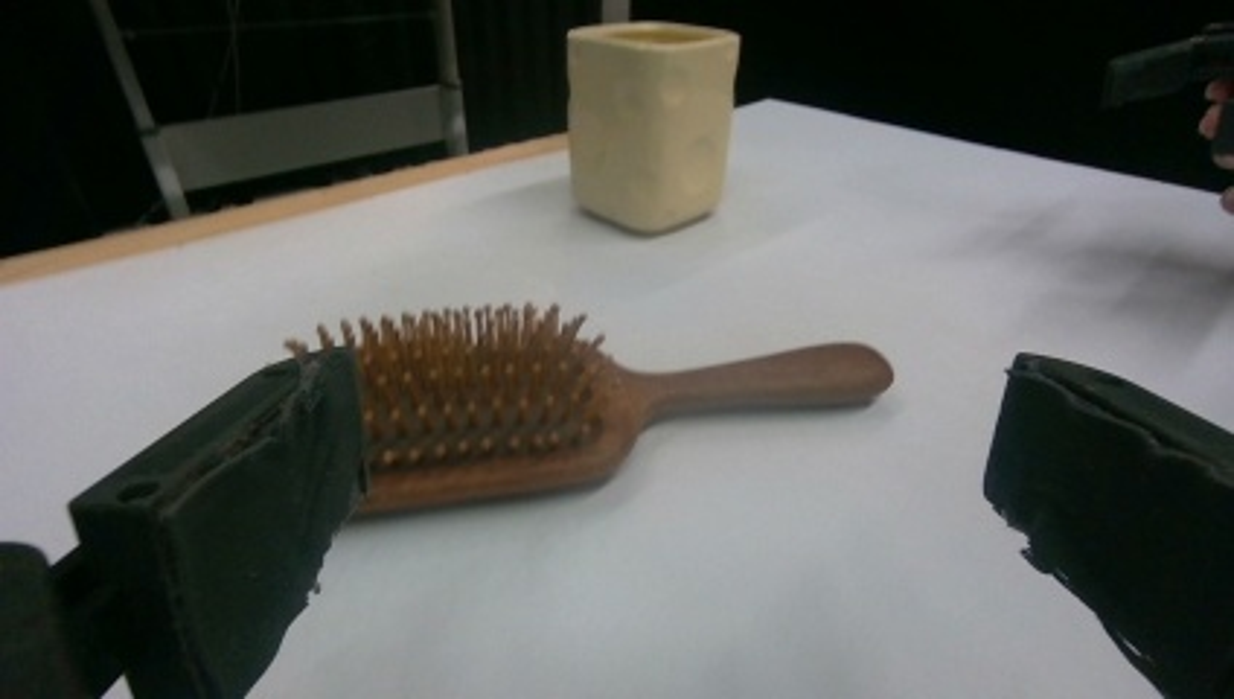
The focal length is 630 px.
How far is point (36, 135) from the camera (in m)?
1.231
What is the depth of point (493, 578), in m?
0.186
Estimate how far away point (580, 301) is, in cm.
32.4
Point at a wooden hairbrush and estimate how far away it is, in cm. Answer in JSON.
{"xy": [507, 415], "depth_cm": 20.6}
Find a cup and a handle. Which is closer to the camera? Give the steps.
Cup: pixel (653, 68), depth ≈ 33.4 cm
Handle: pixel (825, 374), depth ≈ 24.5 cm
Compare the depths: 24.5 < 33.4
Closer to the camera: handle
